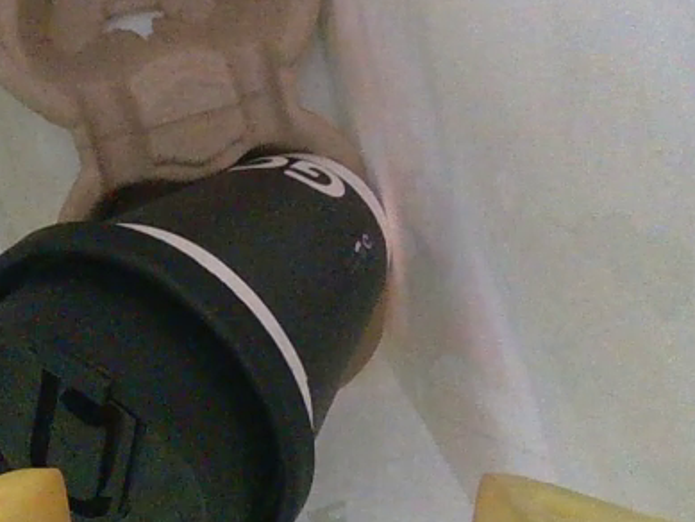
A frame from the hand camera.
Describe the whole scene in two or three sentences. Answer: A black cup with a black lid and white bands sits in a brown molded pulp carrier. The carrier rests on a pale, whitish surface. Two yellow gripper fingertips show at the bottom edge of the photo.
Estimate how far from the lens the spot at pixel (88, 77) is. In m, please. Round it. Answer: The camera depth at the spot at pixel (88, 77) is 0.20m.
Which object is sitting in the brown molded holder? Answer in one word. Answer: Cup
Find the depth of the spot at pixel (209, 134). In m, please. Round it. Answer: The z-distance from the camera to the spot at pixel (209, 134) is 0.21m.
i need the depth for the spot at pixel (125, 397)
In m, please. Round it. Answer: In camera coordinates, the spot at pixel (125, 397) has a depth of 0.13m.
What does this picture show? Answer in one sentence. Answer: It shows a close view of a lidded black cup in a brown pulp cup carrier, with yellow gripper tips at the bottom edge.
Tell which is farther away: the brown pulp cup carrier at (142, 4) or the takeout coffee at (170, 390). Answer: Looking at the brown pulp cup carrier at (142, 4) and the takeout coffee at (170, 390), the one further back is the brown pulp cup carrier.
